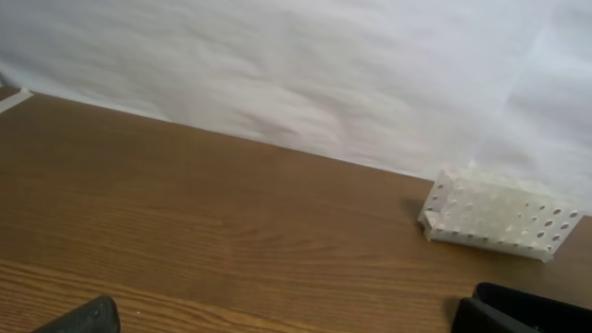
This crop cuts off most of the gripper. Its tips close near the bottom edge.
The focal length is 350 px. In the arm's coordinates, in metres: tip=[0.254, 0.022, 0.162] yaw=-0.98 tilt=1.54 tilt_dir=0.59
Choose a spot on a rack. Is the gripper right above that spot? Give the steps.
Rack: at (498, 212)
Where the gripper would land: below the picture
Error right in the picture: about 0.283 m
Error up in the picture: about 0.325 m
Picture right, in the arm's axes = (cos(yaw), sin(yaw)) = (cos(-0.98), sin(-0.98)) = (0.557, -0.830)
Picture up, in the arm's axes = (-sin(yaw), cos(yaw)) = (0.830, 0.557)
Move = error right * picture right + error up * picture up = 0.283 * (0.557, -0.830) + 0.325 * (0.830, 0.557) = (0.427, -0.054) m
Target = tip + move = (0.254, 0.022) + (0.427, -0.054) = (0.681, -0.032) m
Distance to move = sqrt(0.427^2 + (-0.054)^2) = 0.430 m
Lined up (within 0.02 m)? 0.430 >= 0.02, so no
